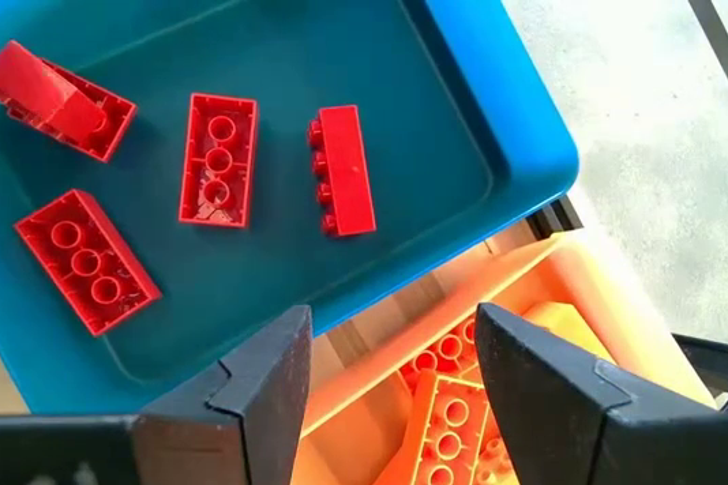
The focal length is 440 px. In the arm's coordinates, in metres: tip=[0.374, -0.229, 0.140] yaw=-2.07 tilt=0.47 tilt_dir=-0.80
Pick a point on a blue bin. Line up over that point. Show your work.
Blue bin: at (421, 60)
Spot straight below the gripper: (350, 307)
Gap right in the image ≈ 0.053 m
Gap up in the image ≈ 0.146 m
Image right, in the arm's axes = (cos(yaw), sin(yaw)) = (cos(-2.07), sin(-2.07)) = (-0.479, -0.878)
Image up, in the arm's axes = (-sin(yaw), cos(yaw)) = (0.878, -0.479)
Move = gap right × image right + gap up × image up = 0.053 × (-0.479, -0.878) + 0.146 × (0.878, -0.479) = (0.103, -0.116) m
Goal = tip + move = (0.374, -0.229) + (0.103, -0.116) = (0.477, -0.345) m
Distance to move = √(0.103² + (-0.116)²) = 0.155 m
Already lined up (within 0.02 m)? 0.155 ≥ 0.02, so no
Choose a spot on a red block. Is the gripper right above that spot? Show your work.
Red block: at (70, 236)
Spot straight below the gripper: (350, 307)
Gap right in the image ≈ -0.133 m
Gap up in the image ≈ 0.033 m
Image right, in the arm's axes = (cos(yaw), sin(yaw)) = (cos(-2.07), sin(-2.07)) = (-0.479, -0.878)
Image up, in the arm's axes = (-sin(yaw), cos(yaw)) = (0.878, -0.479)
Move = gap right × image right + gap up × image up = -0.133 × (-0.479, -0.878) + 0.033 × (0.878, -0.479) = (0.093, 0.101) m
Goal = tip + move = (0.374, -0.229) + (0.093, 0.101) = (0.467, -0.128) m
Distance to move = √(0.093² + 0.101²) = 0.137 m
Lined up (within 0.02 m)? 0.137 ≥ 0.02, so no
